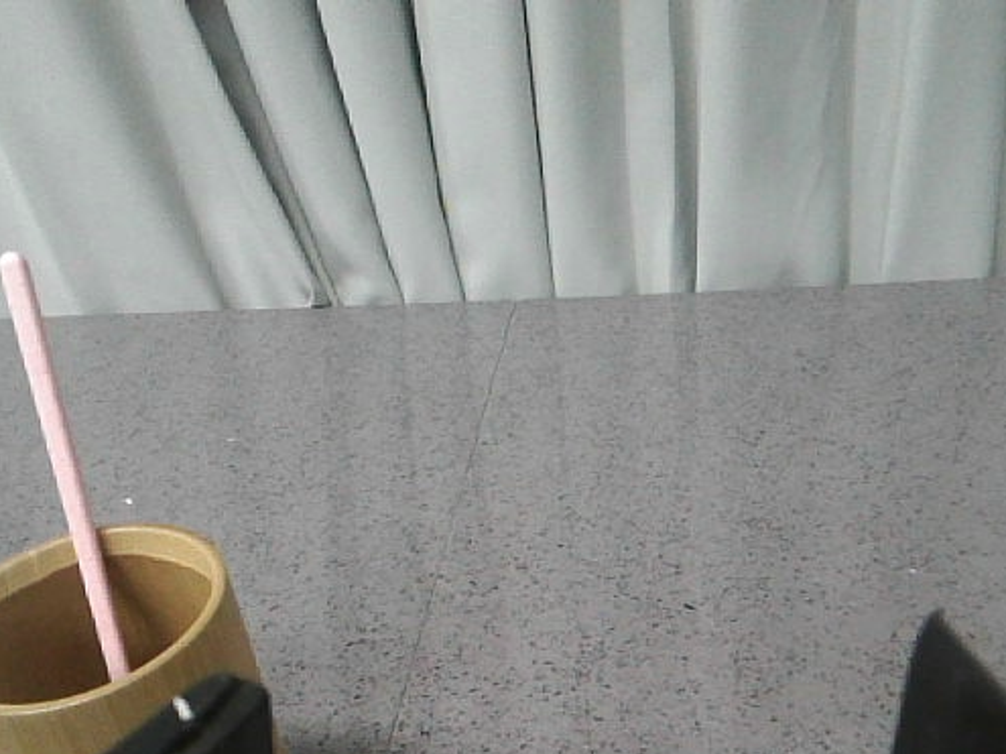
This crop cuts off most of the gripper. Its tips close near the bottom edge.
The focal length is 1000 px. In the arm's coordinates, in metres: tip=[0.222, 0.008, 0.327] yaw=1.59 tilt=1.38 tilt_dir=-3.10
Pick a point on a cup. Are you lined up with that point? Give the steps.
Cup: at (17, 675)
Going straight down, the gripper lands: below the picture
Error right in the picture ≈ -0.183 m
Error up in the picture ≈ 0.147 m
Picture right, in the arm's axes = (cos(yaw), sin(yaw)) = (cos(1.59), sin(1.59)) = (-0.019, 1.000)
Picture up, in the arm's axes = (-sin(yaw), cos(yaw)) = (-1.000, -0.019)
Move = error right × picture right + error up × picture up = -0.183 × (-0.019, 1.000) + 0.147 × (-1.000, -0.019) = (-0.144, -0.186) m
New position = tip + move = (0.222, 0.008) + (-0.144, -0.186) = (0.078, -0.178) m
Distance to move = √((-0.144)² + (-0.186)²) = 0.235 m
Lined up (within 0.02 m)? 0.235 ≥ 0.02, so no
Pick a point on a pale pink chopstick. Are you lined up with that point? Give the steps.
Pale pink chopstick: at (25, 309)
Going straight down, the gripper lands: below the picture
Error right in the picture ≈ -0.166 m
Error up in the picture ≈ 0.200 m
Picture right, in the arm's axes = (cos(yaw), sin(yaw)) = (cos(1.59), sin(1.59)) = (-0.019, 1.000)
Picture up, in the arm's axes = (-sin(yaw), cos(yaw)) = (-1.000, -0.019)
Move = error right × picture right + error up × picture up = -0.166 × (-0.019, 1.000) + 0.200 × (-1.000, -0.019) = (-0.197, -0.170) m
New position = tip + move = (0.222, 0.008) + (-0.197, -0.170) = (0.025, -0.162) m
Distance to move = √((-0.197)² + (-0.170)²) = 0.260 m
Lined up (within 0.02 m)? 0.260 ≥ 0.02, so no
